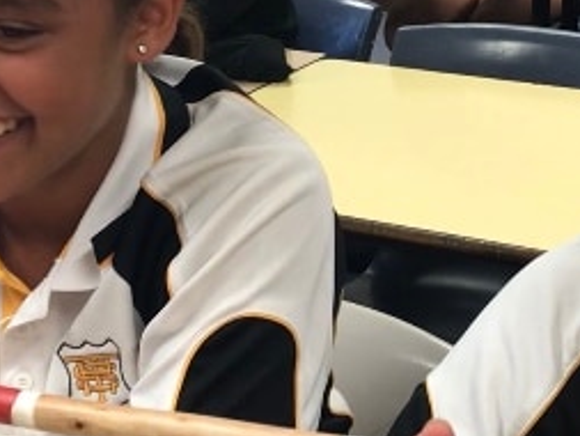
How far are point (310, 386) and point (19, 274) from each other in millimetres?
286

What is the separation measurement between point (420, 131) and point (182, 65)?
84 cm

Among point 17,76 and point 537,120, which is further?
point 537,120

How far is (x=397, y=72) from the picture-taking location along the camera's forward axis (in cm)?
237

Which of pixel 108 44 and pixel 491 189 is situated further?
pixel 491 189

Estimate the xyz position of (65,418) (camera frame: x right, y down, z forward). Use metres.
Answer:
(-0.12, 0.11, 0.75)

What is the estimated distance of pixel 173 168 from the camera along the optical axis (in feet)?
3.89

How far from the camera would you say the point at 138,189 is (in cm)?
118

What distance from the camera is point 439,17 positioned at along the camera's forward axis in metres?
4.18

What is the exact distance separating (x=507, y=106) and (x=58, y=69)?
118 centimetres

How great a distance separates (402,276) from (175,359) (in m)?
1.08

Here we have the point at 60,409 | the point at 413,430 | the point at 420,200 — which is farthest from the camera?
the point at 420,200

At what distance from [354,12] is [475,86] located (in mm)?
467

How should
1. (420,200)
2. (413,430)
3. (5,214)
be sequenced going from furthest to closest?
(420,200) → (5,214) → (413,430)

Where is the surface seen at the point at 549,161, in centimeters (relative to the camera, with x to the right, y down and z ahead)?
(38, -8, 197)

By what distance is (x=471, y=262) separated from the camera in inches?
85.3

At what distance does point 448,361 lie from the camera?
1.04 m

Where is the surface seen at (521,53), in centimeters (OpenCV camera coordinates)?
(40, -29, 237)

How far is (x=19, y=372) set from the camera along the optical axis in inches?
47.3

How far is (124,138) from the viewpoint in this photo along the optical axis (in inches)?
47.2

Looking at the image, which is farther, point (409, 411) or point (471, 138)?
point (471, 138)

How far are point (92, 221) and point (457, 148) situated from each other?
96 centimetres

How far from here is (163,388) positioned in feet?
3.58
